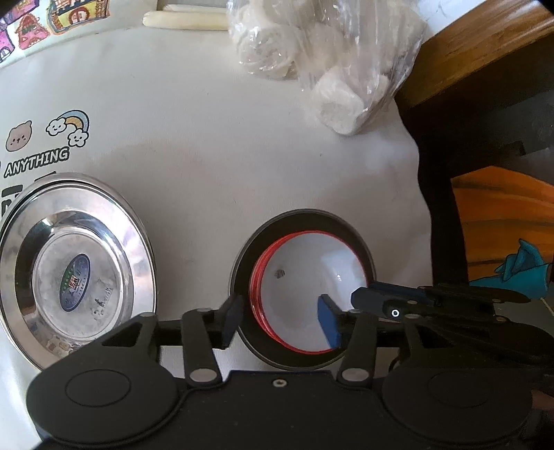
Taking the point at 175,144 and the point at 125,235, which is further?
the point at 175,144

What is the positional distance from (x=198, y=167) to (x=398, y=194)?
24.2cm

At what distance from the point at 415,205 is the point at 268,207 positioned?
20.6cm

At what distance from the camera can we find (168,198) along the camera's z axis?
210 mm

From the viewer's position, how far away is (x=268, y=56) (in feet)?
0.721

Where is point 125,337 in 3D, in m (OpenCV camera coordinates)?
(-0.057, 0.036, 0.078)

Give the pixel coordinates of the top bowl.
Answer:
[307,280]

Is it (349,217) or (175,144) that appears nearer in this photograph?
(175,144)

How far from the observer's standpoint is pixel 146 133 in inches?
8.08

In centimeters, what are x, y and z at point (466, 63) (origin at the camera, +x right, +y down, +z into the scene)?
(25.0, -23.4, 21.3)

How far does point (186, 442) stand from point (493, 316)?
0.694ft

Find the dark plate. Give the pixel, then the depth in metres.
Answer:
[242,273], 0.180 metres

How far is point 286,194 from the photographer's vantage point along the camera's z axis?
0.828 feet

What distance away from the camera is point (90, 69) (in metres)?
0.179

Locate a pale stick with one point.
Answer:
[187,20]

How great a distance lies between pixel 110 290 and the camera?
17.6 centimetres

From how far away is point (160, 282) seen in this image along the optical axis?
201 mm

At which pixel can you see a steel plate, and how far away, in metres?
(72,270), 0.163 metres

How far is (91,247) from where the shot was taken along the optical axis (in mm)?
172

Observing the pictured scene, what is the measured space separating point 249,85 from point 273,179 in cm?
11.4
